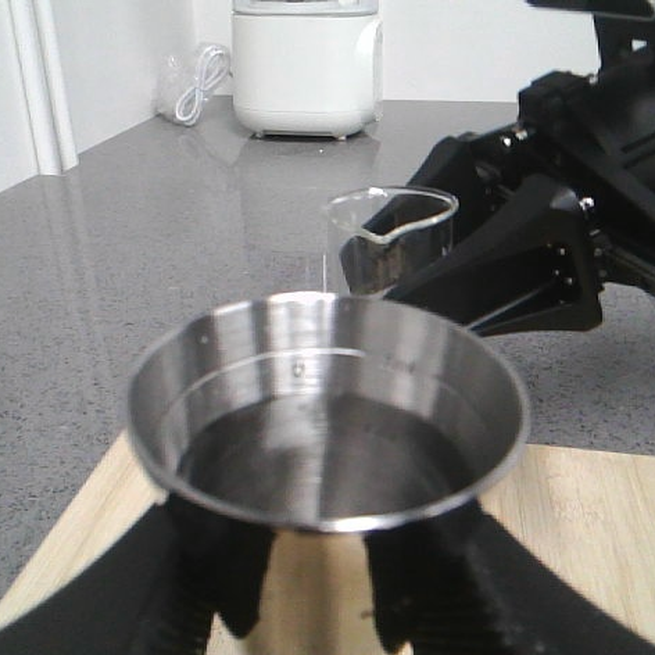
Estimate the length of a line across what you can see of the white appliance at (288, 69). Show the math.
True size ≈ 20.5 cm
Edges: (233, 69), (380, 69)
Apparent size = 380 - 233 = 147 px
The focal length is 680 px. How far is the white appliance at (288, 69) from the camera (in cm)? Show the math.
Distance from the camera = focal length × true size / apparent size = 680 × 20.5 / 147 = 94.8 cm
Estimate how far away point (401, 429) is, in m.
0.115
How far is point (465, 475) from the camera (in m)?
0.103
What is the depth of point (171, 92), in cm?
108.2
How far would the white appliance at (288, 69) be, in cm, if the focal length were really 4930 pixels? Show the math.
Distance from the camera = focal length × true size / apparent size = 4930 × 20.5 / 147 = 687.5 cm
